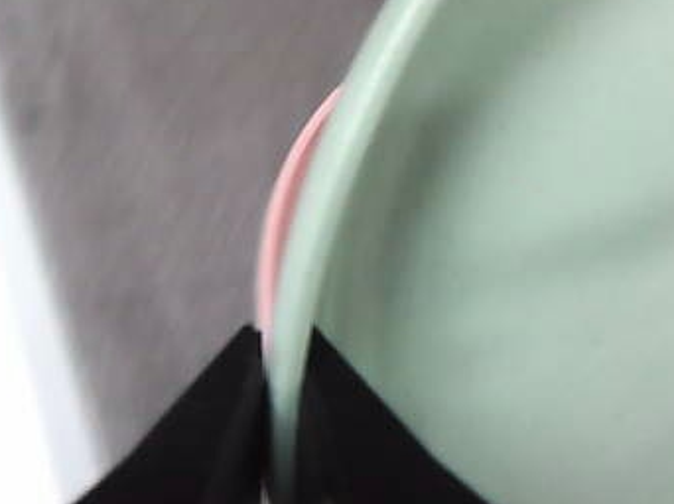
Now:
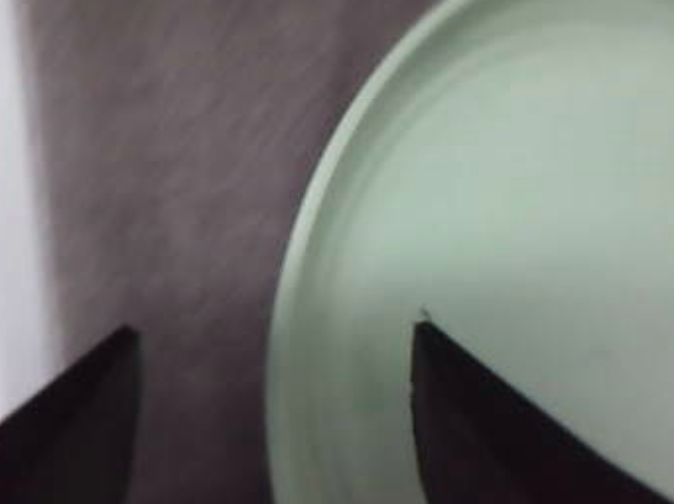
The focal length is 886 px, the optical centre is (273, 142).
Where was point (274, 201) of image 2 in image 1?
[242, 276]
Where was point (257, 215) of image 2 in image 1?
[231, 289]
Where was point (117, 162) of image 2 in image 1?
[113, 269]
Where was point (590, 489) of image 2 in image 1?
on the gripper
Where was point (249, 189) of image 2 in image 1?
[220, 271]
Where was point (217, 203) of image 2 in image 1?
[197, 286]
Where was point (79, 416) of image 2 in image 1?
on the gripper
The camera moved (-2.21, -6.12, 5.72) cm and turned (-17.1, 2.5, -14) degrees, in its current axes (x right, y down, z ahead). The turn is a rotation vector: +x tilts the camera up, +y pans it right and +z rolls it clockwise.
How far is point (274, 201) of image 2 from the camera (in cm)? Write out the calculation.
In image 1: (242, 276)
Lens distortion: small
Corrected for the turn = (242, 276) rotated by (17.1, -2.5, 14) degrees = (204, -4)
Parallax in y = -4 - 201 = -205 px
Pixels from centre = -4 - 142 = -146 px
Depth = (focal length * move down - pixels from centre * move ahead) / parallax = (886 * (-6.12) - (-146) * 5.72) / (-205) = (-5422.32 - (-835.12)) / (-205) = -4587.2 / (-205) = 22.4 cm
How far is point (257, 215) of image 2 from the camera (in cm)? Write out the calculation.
In image 1: (231, 289)
Lens distortion: small
Corrected for the turn = (231, 289) rotated by (17.1, -2.5, 14) degrees = (190, 6)
Parallax in y = 6 - 215 = -209 px
Pixels from centre = 6 - 142 = -136 px
Depth = (focal length * move down - pixels from centre * move ahead) / parallax = (886 * (-6.12) - (-136) * 5.72) / (-209) = (-5422.32 - (-777.92)) / (-209) = -4644.4 / (-209) = 22.2 cm
